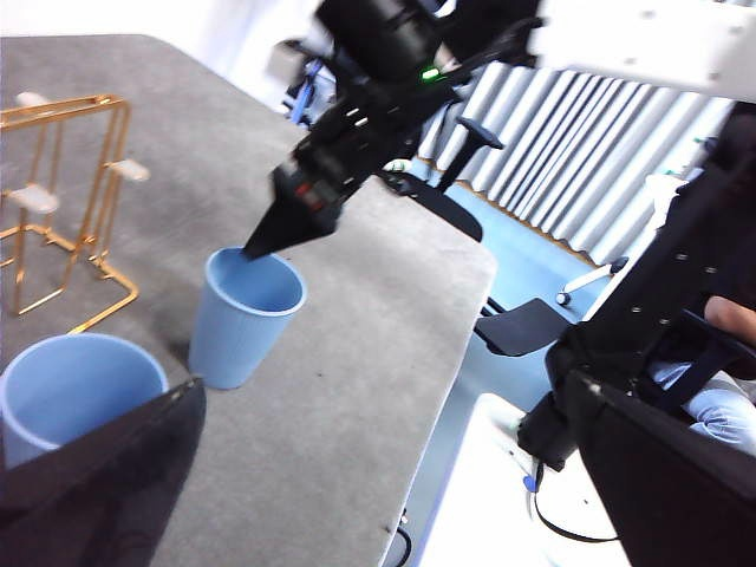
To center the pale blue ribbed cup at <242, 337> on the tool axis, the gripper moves 115 mm left and 118 mm down.
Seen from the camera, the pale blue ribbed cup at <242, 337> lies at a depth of 429 mm.
